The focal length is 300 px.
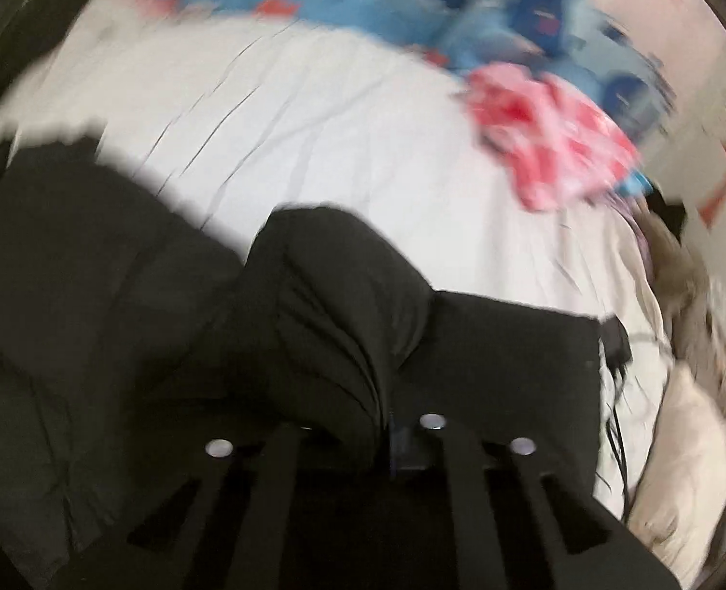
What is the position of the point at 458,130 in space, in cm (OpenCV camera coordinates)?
(13.4, -23.0, 35.4)

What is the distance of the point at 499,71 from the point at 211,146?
44.1 cm

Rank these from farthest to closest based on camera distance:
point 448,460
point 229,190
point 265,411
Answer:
1. point 229,190
2. point 265,411
3. point 448,460

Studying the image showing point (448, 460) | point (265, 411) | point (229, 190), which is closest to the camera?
point (448, 460)

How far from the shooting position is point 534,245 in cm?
30.2

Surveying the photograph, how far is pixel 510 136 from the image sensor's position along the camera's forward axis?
0.350 m

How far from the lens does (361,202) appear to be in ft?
0.762

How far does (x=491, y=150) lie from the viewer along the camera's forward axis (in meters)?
0.364

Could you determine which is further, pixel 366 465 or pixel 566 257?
pixel 566 257

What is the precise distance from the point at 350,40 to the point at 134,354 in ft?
1.823

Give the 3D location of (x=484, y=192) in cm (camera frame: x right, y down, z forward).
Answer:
(14.0, -11.8, 30.9)

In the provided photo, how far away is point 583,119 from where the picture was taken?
418mm

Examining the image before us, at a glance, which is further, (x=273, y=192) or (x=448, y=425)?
(x=273, y=192)

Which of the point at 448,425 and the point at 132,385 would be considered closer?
the point at 448,425

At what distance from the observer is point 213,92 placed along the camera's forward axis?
26.4 centimetres

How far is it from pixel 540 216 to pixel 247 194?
0.369 metres

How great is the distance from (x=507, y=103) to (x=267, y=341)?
0.476m

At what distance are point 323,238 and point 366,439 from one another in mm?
72

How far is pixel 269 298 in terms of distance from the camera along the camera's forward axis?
0.101m

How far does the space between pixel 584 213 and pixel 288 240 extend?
520mm

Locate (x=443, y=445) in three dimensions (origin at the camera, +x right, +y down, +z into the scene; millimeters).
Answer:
(21, 39, 67)

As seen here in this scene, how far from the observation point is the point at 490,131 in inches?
14.28

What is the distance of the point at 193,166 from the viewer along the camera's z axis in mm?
205
